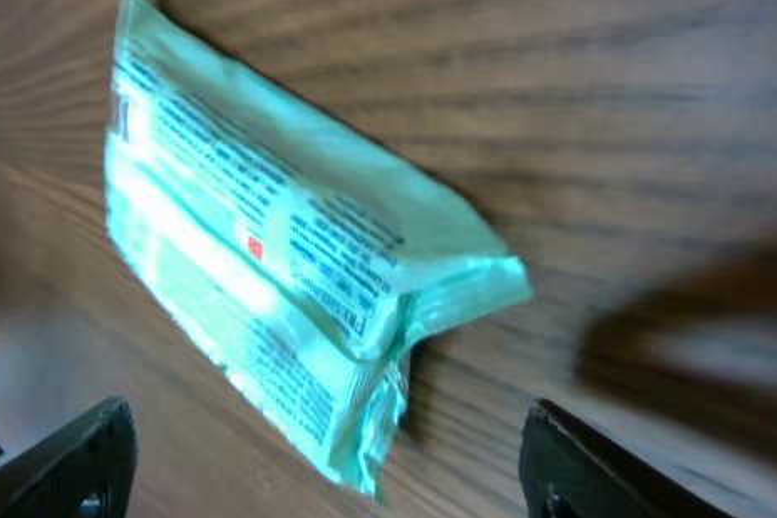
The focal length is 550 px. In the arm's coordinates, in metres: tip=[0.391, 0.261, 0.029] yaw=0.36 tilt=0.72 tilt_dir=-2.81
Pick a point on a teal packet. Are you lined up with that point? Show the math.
Teal packet: pixel (313, 257)
Spot straight below the gripper: (391, 373)
Offset right in the image ≈ -0.018 m
Offset up in the image ≈ 0.021 m
Image right, in the arm's axes = (cos(yaw), sin(yaw)) = (cos(0.36), sin(0.36)) = (0.936, 0.352)
Image up, in the arm's axes = (-sin(yaw), cos(yaw)) = (-0.352, 0.936)
Move = offset right × image right + offset up × image up = -0.018 × (0.936, 0.352) + 0.021 × (-0.352, 0.936) = (-0.024, 0.013) m
Target = tip + move = (0.391, 0.261) + (-0.024, 0.013) = (0.367, 0.274) m
Length of the move = √((-0.024)² + 0.013²) = 0.027 m
Lined up (within 0.02 m)? 0.027 ≥ 0.02, so no
